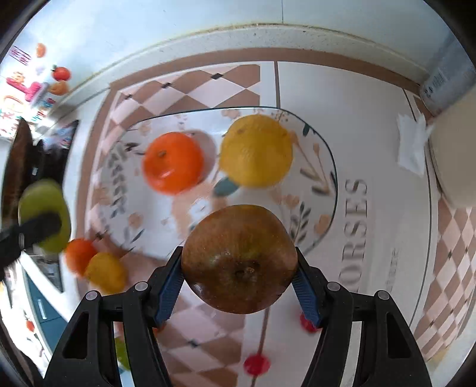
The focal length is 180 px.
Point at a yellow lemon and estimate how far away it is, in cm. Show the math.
Pixel: (256, 150)
Opposite edges: (220, 146), (293, 155)
Size in the image = √((293 − 220)² + (155 − 146)²) = 74 px
Actual size ≈ 5.8 cm
Distance from the camera = focal length × actual size / size in the image = 180 × 5.8 / 74 = 14.1 cm
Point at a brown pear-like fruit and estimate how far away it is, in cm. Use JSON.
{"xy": [239, 257], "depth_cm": 7.9}
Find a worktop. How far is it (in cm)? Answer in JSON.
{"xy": [342, 98], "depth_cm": 18.2}
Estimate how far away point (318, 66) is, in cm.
19.3
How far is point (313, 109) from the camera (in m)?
0.187
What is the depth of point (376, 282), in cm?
15.2
